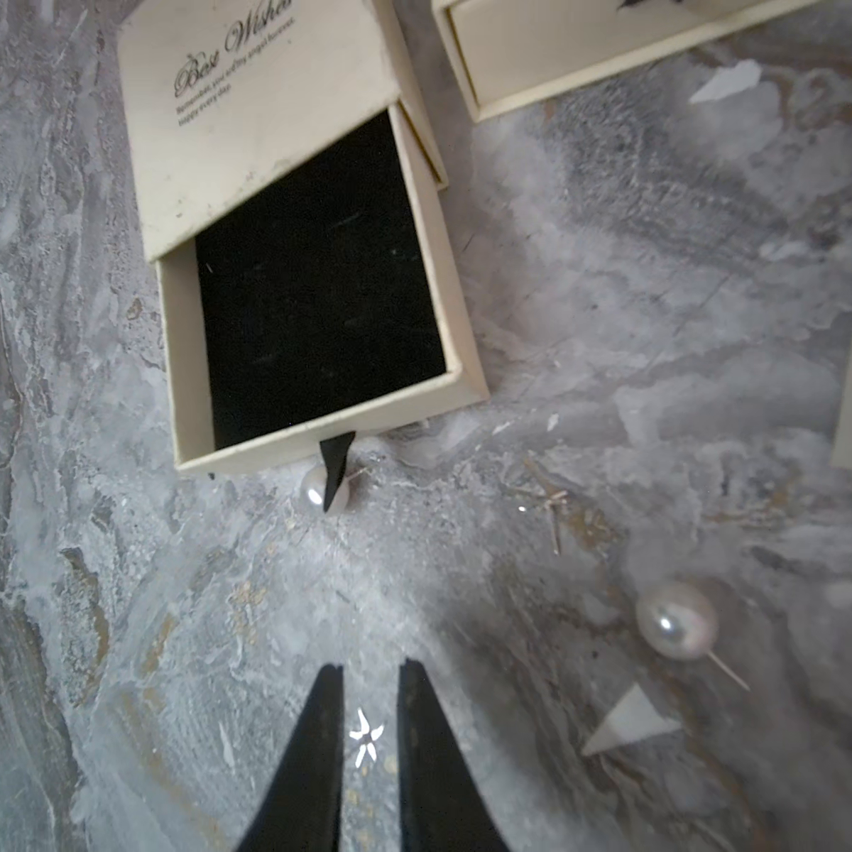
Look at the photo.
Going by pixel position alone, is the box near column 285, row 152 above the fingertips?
yes
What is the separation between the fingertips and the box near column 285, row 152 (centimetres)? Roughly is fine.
11
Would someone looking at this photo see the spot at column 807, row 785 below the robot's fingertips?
yes
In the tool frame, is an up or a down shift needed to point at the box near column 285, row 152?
up
